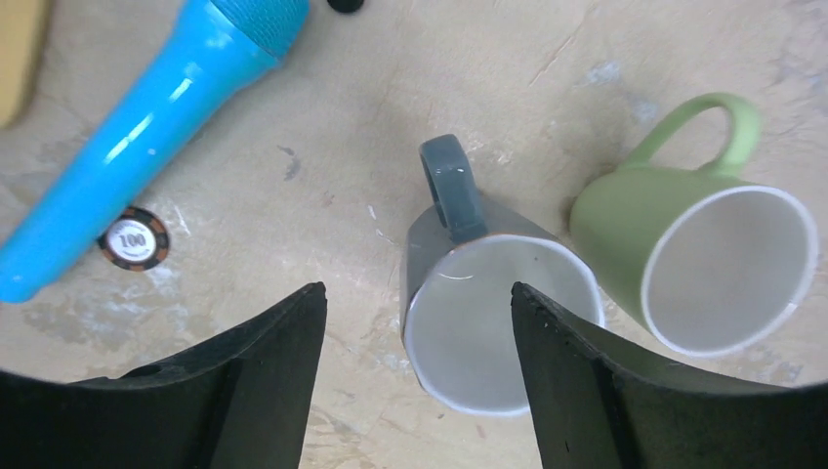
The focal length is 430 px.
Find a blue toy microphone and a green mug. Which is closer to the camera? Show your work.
Blue toy microphone: pixel (233, 34), depth: about 18.4 cm
Green mug: pixel (697, 241), depth: about 23.9 cm
Comparison: 18.4 < 23.9
Answer: blue toy microphone
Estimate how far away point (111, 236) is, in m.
0.249
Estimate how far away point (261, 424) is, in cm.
8.8
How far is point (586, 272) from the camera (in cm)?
16.4
